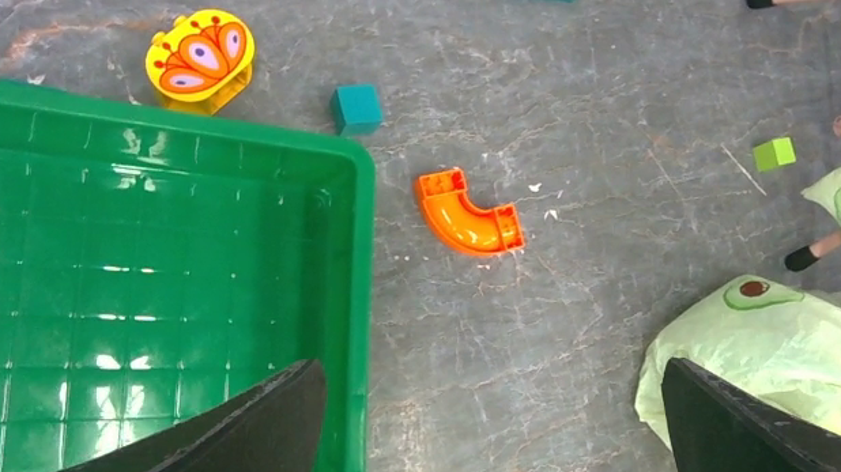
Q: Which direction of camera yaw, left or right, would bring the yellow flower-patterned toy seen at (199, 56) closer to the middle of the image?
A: Left
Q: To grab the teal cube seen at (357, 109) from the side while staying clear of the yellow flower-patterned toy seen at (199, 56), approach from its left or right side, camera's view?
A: Right
